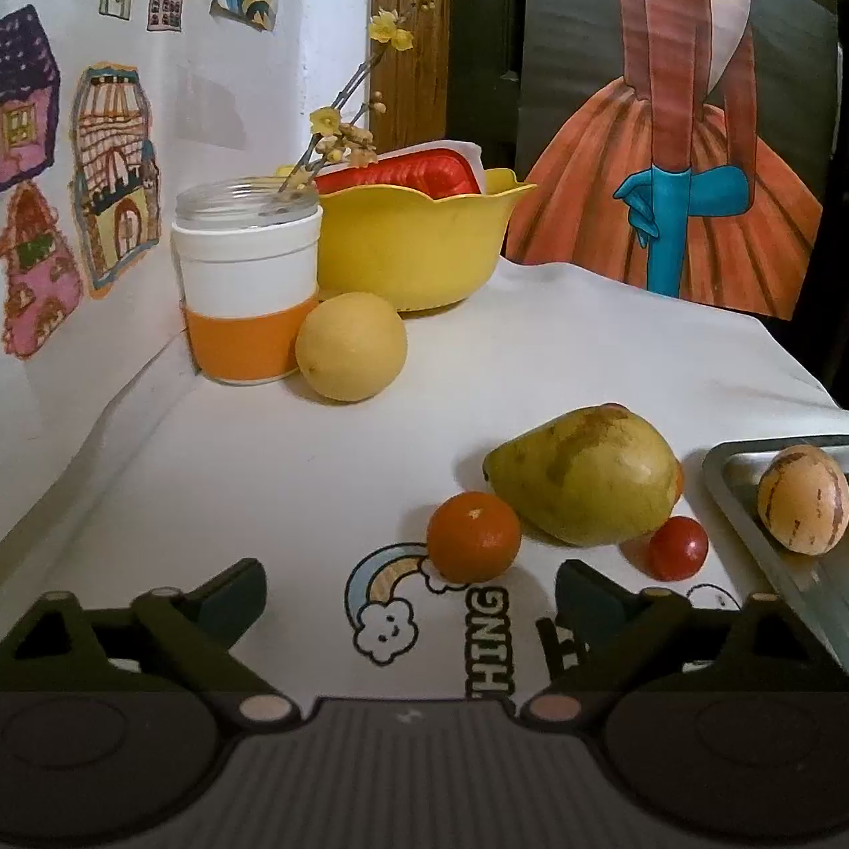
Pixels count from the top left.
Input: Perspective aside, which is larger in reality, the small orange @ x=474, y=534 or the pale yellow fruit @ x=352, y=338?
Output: pale yellow fruit
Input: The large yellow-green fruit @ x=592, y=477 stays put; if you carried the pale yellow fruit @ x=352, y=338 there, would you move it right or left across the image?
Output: right
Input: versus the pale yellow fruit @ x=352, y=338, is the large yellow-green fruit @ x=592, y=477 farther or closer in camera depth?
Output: closer
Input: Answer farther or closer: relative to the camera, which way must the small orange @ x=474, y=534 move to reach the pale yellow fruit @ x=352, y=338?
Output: farther
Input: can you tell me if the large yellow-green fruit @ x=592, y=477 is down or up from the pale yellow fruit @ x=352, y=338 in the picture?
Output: down
